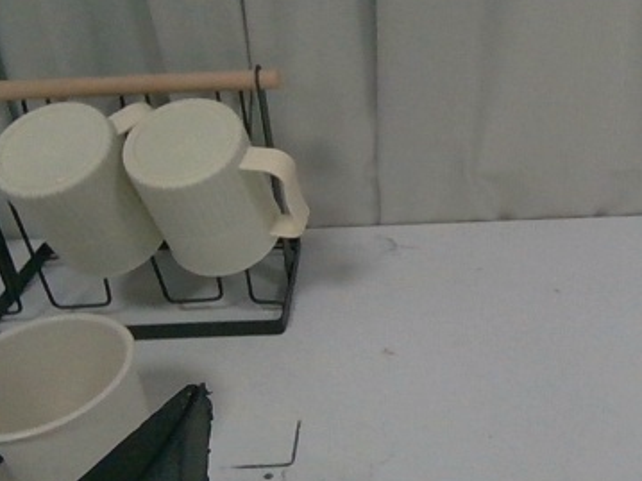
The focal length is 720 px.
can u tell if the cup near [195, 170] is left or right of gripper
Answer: Confirmed: left.
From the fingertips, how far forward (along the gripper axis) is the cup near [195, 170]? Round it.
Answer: Looks like 30cm.
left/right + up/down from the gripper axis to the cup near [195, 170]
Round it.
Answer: The gripper should go 14cm to the left and 11cm down.
